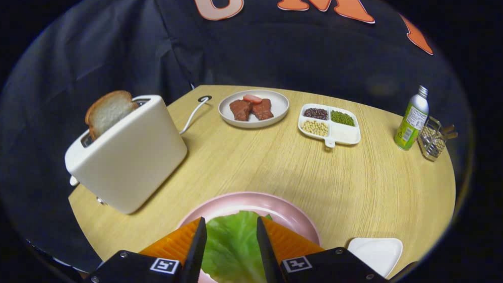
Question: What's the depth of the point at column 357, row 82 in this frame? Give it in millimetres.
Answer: About 514 mm.

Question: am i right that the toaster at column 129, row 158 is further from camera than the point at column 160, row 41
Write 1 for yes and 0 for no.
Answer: 0

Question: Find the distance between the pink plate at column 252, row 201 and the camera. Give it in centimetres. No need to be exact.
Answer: Roughly 24 cm from the viewpoint.

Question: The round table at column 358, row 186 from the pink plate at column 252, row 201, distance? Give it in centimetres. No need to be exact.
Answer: roughly 20 cm

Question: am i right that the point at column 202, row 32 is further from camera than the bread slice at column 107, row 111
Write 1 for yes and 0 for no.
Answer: 1

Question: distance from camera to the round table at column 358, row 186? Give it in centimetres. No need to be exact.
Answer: Somewhere near 25 cm.

